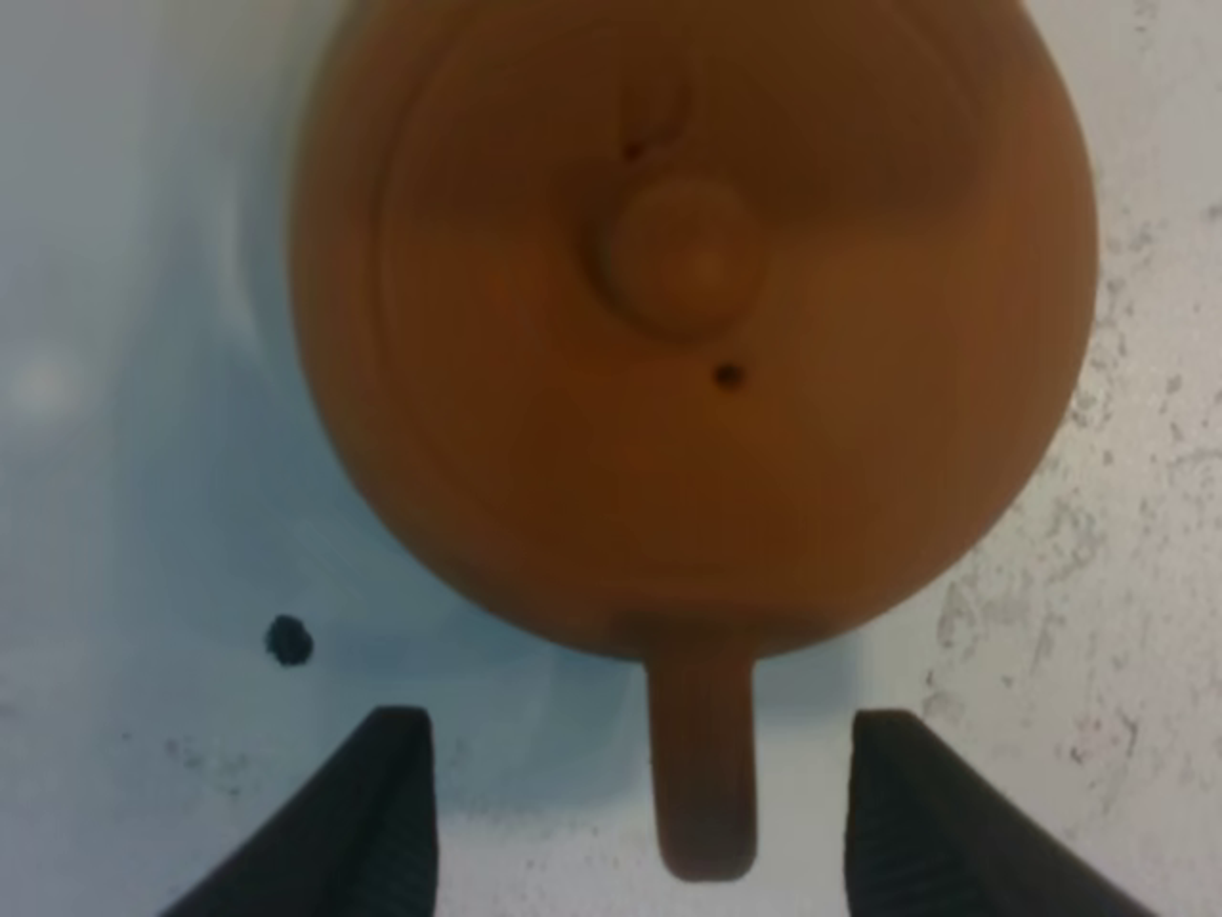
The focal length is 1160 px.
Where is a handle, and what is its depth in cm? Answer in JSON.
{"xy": [701, 767], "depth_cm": 12.1}
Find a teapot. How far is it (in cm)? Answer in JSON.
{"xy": [686, 306], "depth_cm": 10.3}
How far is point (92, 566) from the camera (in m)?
0.183
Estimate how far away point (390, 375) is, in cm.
11.2
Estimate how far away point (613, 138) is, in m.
0.104
